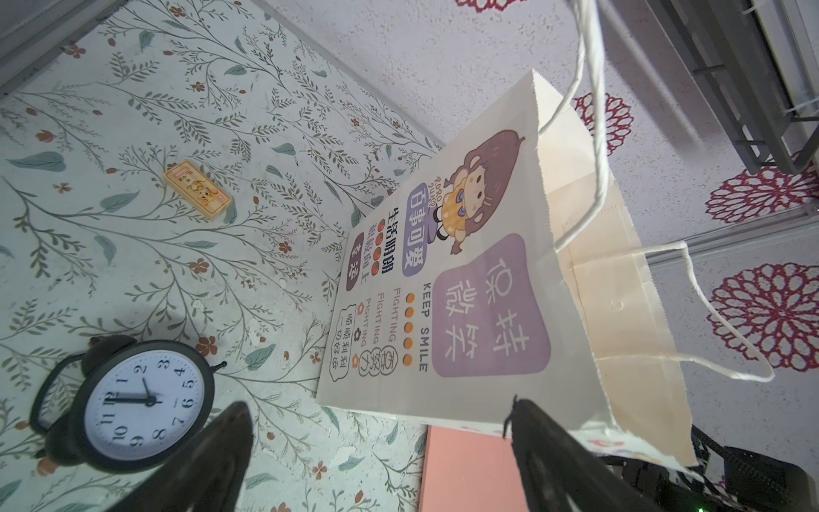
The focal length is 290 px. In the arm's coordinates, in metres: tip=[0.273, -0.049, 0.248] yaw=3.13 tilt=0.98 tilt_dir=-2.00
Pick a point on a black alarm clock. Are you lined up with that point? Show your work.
Black alarm clock: at (143, 400)
Where the gripper would land, going straight down: (254, 397)
Error right in the image ≈ -0.085 m
Error up in the image ≈ 0.000 m
Image right, in the arm's axes = (cos(yaw), sin(yaw)) = (cos(3.13), sin(3.13)) = (-1.000, 0.012)
Image up, in the arm's axes = (-sin(yaw), cos(yaw)) = (-0.012, -1.000)
Move = error right × image right + error up × image up = -0.085 × (-1.000, 0.012) + 0.000 × (-0.012, -1.000) = (0.085, -0.001) m
New position = tip + move = (0.273, -0.049) + (0.085, -0.001) = (0.358, -0.050) m
Length of the move = √(0.085² + (-0.001)²) = 0.085 m
Lined up (within 0.02 m)? 0.085 ≥ 0.02, so no
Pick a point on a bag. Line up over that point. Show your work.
Bag: at (473, 317)
Where the gripper would land, going straight down: (254, 397)
Error right in the image ≈ 0.082 m
Error up in the image ≈ 0.045 m
Image right, in the arm's axes = (cos(yaw), sin(yaw)) = (cos(3.13), sin(3.13)) = (-1.000, 0.012)
Image up, in the arm's axes = (-sin(yaw), cos(yaw)) = (-0.012, -1.000)
Move = error right × image right + error up × image up = 0.082 × (-1.000, 0.012) + 0.045 × (-0.012, -1.000) = (-0.083, -0.044) m
New position = tip + move = (0.273, -0.049) + (-0.083, -0.044) = (0.190, -0.093) m
Length of the move = √((-0.083)² + (-0.044)²) = 0.094 m
Lined up to begin with (within 0.02 m)? 0.094 ≥ 0.02, so no
